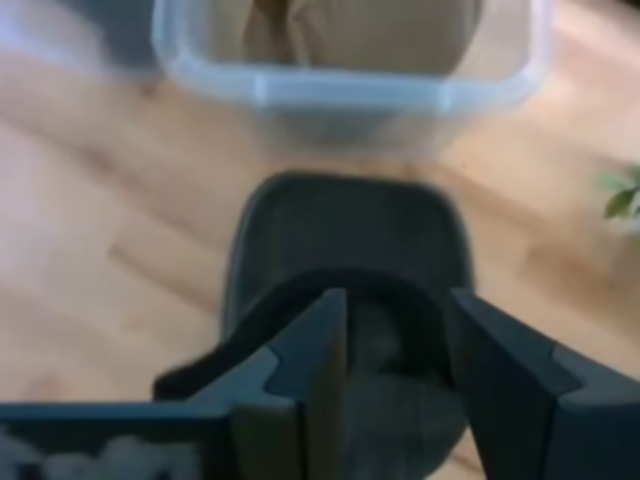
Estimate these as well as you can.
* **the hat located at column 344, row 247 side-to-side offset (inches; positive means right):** -1.0
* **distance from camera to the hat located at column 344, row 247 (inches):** 11.6
